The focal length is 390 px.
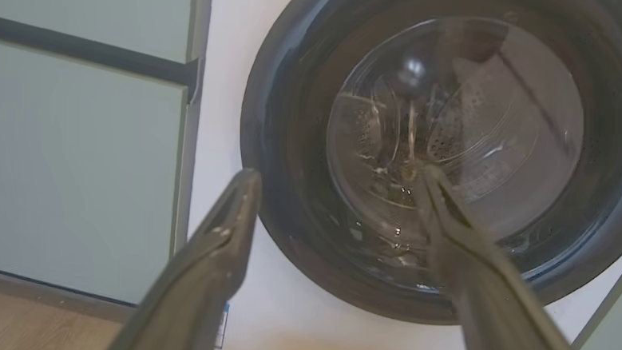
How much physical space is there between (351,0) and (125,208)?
41.5 cm

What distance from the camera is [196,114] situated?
48.5 cm

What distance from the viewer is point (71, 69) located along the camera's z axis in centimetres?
47.5

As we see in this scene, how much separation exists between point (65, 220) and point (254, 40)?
0.39m

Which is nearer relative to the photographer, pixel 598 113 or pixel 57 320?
pixel 598 113

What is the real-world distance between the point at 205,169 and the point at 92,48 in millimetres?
191

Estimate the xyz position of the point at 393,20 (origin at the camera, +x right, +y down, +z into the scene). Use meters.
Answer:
(0.086, -0.162, 0.393)

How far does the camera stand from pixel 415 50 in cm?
42.2

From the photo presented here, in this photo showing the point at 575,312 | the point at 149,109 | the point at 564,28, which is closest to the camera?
the point at 564,28

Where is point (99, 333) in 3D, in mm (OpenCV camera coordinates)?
(-352, 263, 715)

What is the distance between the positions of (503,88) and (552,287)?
26.4cm

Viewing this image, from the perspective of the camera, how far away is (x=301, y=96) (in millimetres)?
431

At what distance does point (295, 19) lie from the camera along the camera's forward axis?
0.38 m

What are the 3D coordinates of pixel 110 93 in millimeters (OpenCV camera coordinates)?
(-240, -98, 485)

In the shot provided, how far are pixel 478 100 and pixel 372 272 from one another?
257mm

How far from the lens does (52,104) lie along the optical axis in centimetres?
50.2

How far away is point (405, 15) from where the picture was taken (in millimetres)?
390

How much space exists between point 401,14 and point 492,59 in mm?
122

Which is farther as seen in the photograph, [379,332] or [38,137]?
[379,332]

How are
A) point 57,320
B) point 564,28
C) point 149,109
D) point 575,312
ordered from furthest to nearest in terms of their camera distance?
point 57,320 > point 575,312 > point 149,109 > point 564,28

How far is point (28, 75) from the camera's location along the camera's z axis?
1.595 feet

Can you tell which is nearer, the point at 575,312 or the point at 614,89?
the point at 614,89

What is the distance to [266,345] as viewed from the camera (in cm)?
66.4
